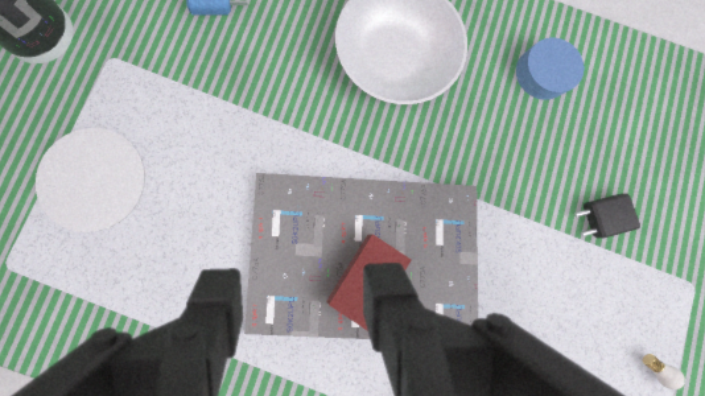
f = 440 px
Must the end effector translate rightward to align with the cylinder? Yes or no?
yes
Must the end effector translate rightward to align with the plug at (610, 215)? Yes or no?
yes
Must the end effector translate rightward to align with the book? Yes or no?
yes
Must the end effector translate rightward to align with the bowl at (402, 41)? Yes or no?
yes
Must the end effector translate rightward to align with the block at (353, 277)? Yes or no?
yes
Must the end effector translate rightward to align with the coaster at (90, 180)? Yes or no?
no
need to line the fingers up with pixel (21, 271), which way, left or right?
left
Along the gripper frame's vertical axis, how far is the cylinder from where the gripper points? (in metres)
up: 0.056 metres
